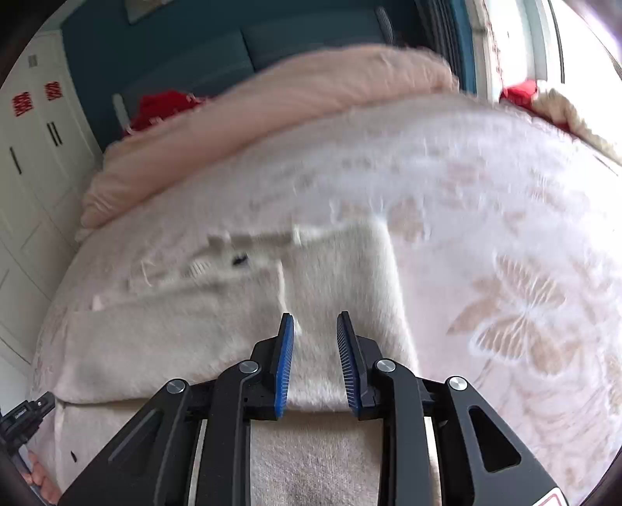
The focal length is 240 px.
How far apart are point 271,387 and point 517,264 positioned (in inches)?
10.22

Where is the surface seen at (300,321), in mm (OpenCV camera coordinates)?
(-10, 50, 197)

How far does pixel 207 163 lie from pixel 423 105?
0.760 m

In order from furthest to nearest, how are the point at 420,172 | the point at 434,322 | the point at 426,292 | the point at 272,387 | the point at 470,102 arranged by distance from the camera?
the point at 470,102 > the point at 420,172 > the point at 426,292 > the point at 434,322 > the point at 272,387

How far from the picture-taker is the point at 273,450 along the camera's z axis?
0.418ft

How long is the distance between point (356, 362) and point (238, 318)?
6.06 inches

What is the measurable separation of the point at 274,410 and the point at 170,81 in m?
1.736

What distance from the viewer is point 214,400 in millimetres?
61

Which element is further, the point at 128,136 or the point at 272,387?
the point at 128,136

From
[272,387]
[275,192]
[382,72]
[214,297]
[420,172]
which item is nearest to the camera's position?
[272,387]

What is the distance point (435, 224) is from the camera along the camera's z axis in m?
0.255

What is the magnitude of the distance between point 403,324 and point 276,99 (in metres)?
0.757

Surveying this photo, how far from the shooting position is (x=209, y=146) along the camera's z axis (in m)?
0.615

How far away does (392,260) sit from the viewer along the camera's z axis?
211mm

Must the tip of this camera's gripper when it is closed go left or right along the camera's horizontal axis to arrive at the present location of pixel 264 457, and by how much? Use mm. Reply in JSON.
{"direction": "left", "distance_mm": 34}

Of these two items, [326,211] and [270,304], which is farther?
[326,211]

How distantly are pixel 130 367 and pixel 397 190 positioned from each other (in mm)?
411

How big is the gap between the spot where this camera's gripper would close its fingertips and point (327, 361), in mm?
53

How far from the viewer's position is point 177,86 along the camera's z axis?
1.023m

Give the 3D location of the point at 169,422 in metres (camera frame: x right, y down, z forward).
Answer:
(-0.042, 0.047, 0.049)

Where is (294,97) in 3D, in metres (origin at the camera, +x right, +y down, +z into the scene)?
(-0.060, -0.534, 0.651)

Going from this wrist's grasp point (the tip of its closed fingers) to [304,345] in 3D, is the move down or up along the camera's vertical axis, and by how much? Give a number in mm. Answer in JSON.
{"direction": "down", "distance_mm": 28}

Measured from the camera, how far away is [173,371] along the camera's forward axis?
0.185 meters

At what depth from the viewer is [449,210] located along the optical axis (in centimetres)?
26.6

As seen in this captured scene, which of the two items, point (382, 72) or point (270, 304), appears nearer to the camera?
point (270, 304)

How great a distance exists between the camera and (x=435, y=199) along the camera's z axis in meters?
0.287

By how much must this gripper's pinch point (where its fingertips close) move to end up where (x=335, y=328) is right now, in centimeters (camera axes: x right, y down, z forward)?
(1.7, 1.6, 5.5)
